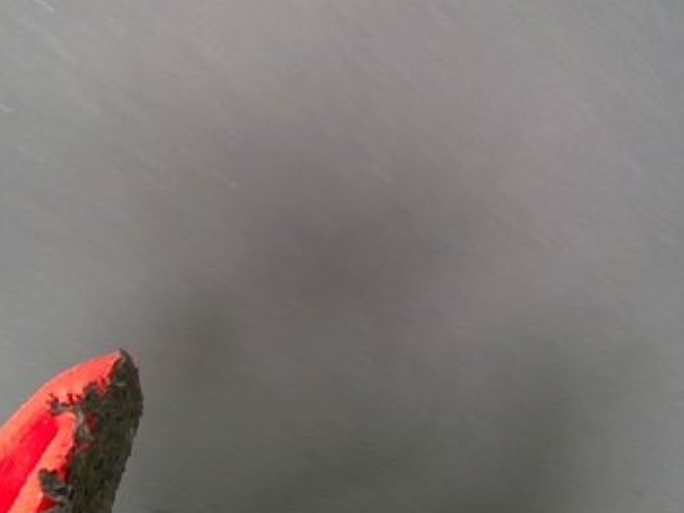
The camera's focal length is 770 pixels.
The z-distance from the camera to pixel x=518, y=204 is 6.5 inches.
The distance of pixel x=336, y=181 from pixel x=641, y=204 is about 2.8 inches.
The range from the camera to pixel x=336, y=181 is 6.2 inches.
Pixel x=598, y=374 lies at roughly 7.0 inches from the camera.
